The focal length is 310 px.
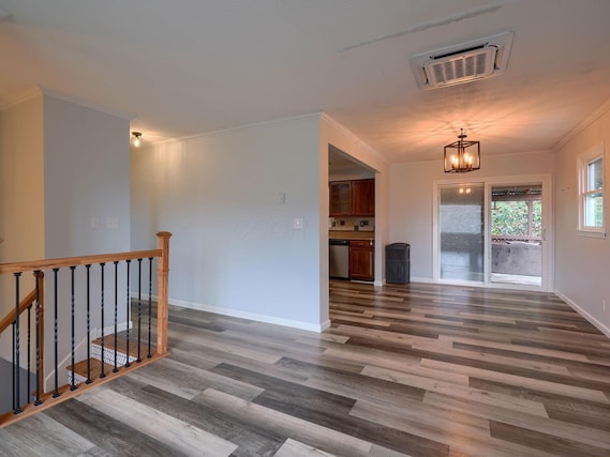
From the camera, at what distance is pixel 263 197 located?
3.94m

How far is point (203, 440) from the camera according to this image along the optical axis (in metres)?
1.81

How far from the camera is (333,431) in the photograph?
1.89m

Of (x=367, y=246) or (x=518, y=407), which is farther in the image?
(x=367, y=246)

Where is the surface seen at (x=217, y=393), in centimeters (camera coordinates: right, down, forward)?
(-65, 122, 230)

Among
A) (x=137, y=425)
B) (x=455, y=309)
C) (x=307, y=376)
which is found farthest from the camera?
(x=455, y=309)

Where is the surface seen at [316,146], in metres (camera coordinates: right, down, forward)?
(0.13, -0.94, 3.56)

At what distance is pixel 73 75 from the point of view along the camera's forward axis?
266 centimetres

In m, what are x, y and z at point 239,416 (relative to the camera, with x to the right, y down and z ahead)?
(-0.43, 1.23, 2.03)

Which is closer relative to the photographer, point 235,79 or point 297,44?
point 297,44

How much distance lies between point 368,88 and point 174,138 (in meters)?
3.09

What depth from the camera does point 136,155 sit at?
5085 millimetres

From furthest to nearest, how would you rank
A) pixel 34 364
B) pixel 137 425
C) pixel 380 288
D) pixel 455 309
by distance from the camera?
pixel 380 288 > pixel 455 309 > pixel 34 364 > pixel 137 425

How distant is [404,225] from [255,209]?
3836 millimetres

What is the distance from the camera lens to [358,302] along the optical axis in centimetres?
496

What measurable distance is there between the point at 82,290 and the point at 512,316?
527 cm

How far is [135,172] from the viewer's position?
5.08m

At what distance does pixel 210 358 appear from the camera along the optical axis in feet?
9.48

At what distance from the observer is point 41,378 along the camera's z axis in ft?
7.64

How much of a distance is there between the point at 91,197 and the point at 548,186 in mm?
6999

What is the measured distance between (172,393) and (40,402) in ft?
2.77

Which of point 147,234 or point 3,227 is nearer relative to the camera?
point 3,227

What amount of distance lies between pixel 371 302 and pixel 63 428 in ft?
13.0
